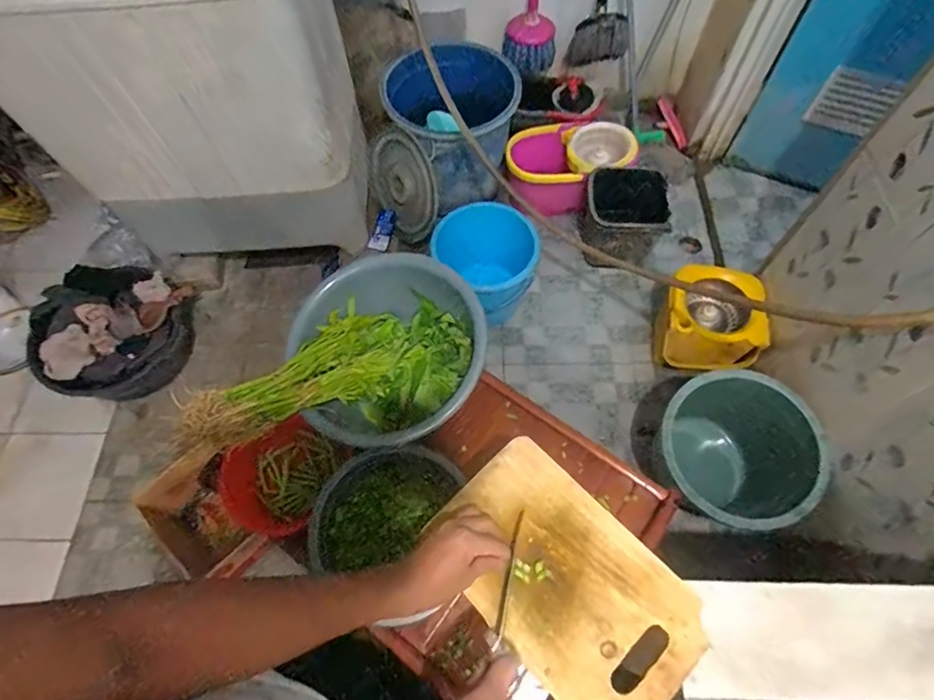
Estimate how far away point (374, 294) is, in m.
0.725
